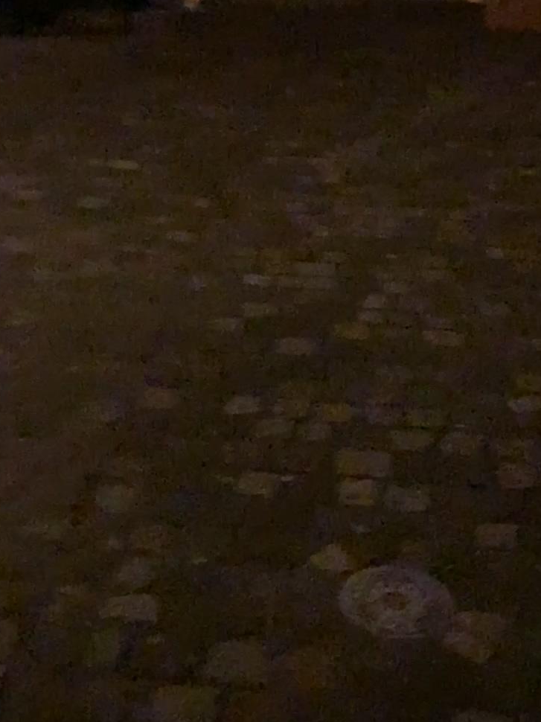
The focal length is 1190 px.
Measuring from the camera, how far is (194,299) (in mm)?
3172

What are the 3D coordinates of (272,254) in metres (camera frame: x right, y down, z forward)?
(0.01, -0.31, 3.49)

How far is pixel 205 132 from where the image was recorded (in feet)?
14.2

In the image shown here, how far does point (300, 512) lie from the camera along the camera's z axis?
7.49ft

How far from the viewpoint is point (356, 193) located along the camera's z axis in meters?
3.95

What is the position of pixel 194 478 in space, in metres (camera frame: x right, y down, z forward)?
(-0.15, 0.23, 2.37)

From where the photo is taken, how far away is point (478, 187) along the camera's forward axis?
406cm

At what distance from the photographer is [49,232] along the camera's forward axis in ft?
11.3

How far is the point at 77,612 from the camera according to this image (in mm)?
1967

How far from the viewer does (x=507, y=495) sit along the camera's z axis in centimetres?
235

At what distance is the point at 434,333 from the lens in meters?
3.03

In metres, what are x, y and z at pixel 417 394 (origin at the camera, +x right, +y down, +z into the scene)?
(0.33, 0.08, 2.72)
